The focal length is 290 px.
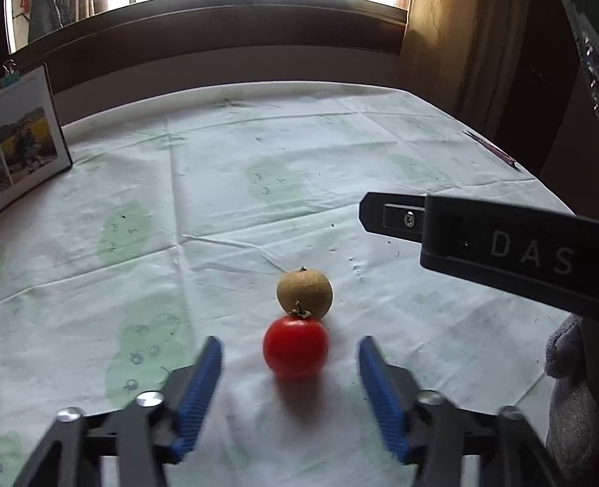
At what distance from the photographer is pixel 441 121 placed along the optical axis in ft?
1.336

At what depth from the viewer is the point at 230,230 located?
0.188m

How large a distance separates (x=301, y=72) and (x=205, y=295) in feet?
2.271

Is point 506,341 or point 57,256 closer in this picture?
point 506,341

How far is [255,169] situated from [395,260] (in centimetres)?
14.0

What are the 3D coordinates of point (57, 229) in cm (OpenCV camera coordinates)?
(-20.1, -1.7, 18.1)

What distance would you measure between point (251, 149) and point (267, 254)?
14.0 cm

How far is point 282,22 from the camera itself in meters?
0.557

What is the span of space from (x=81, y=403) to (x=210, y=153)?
0.236m

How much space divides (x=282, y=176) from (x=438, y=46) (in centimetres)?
78.5

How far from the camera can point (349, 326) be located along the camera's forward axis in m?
0.142

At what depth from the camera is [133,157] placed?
26.0 cm

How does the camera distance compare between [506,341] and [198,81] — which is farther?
[198,81]

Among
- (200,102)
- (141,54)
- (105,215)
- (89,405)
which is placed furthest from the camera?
(141,54)

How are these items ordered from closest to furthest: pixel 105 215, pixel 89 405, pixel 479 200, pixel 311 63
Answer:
1. pixel 479 200
2. pixel 89 405
3. pixel 105 215
4. pixel 311 63

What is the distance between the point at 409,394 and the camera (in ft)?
0.243

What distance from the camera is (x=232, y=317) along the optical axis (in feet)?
0.466

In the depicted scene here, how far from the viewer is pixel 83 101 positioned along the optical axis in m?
0.472

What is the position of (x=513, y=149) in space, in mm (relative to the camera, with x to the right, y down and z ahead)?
(921, -426, 956)

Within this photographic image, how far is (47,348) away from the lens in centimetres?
11.1

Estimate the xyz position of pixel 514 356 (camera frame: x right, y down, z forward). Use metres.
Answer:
(0.132, 0.064, 0.130)

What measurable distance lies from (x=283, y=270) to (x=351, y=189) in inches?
4.00

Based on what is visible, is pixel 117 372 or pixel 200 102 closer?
pixel 117 372
